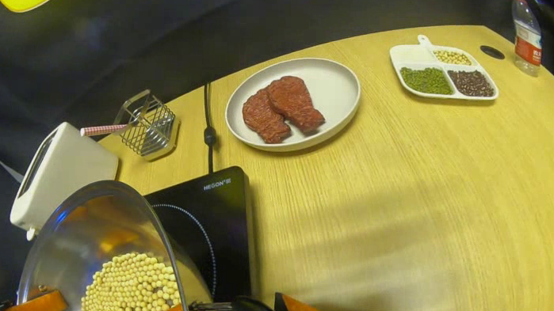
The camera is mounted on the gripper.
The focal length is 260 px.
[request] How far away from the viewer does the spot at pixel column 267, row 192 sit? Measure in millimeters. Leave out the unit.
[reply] 306
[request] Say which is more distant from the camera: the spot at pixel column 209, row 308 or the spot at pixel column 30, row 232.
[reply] spot at pixel column 30, row 232
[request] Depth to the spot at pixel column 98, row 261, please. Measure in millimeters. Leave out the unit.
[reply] 187
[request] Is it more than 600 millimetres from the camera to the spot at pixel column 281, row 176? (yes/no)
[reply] No.
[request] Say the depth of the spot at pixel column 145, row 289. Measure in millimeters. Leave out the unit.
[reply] 157
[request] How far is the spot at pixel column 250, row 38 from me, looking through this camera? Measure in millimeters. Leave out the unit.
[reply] 475
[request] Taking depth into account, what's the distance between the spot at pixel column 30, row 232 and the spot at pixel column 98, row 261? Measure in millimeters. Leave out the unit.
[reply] 241
